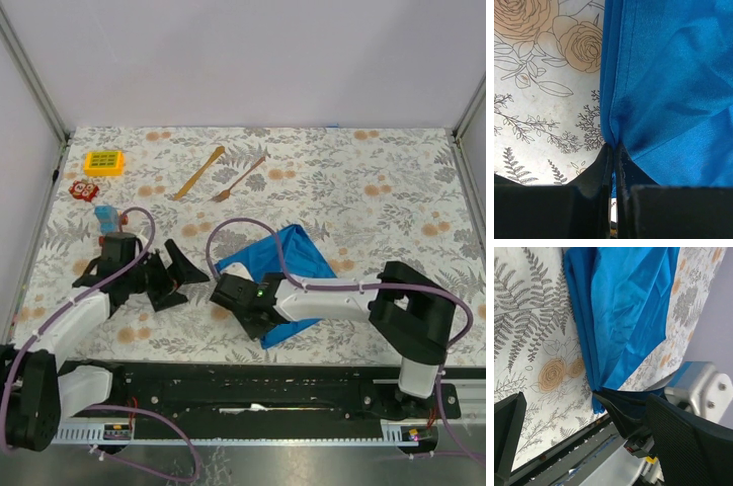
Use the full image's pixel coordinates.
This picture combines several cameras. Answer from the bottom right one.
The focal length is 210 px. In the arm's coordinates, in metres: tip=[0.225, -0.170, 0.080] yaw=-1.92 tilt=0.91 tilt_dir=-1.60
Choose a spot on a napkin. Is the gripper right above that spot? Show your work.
Napkin: at (629, 306)
Going straight down, the gripper lands at: (520, 359)
Gap right in the picture ≈ 0.163 m
Gap up in the picture ≈ 0.005 m
Picture right, in the arm's axes = (cos(yaw), sin(yaw)) = (cos(-1.92), sin(-1.92)) = (-0.342, -0.940)
Picture up, in the arm's axes = (-sin(yaw), cos(yaw)) = (0.940, -0.342)
Move = gap right × picture right + gap up × picture up = 0.163 × (-0.342, -0.940) + 0.005 × (0.940, -0.342) = (-0.051, -0.155) m
Target = tip + move = (0.225, -0.170) + (-0.051, -0.155) = (0.174, -0.325) m
Distance to move = √((-0.051)² + (-0.155)²) = 0.163 m
Lined up (within 0.02 m)? 0.163 ≥ 0.02, so no
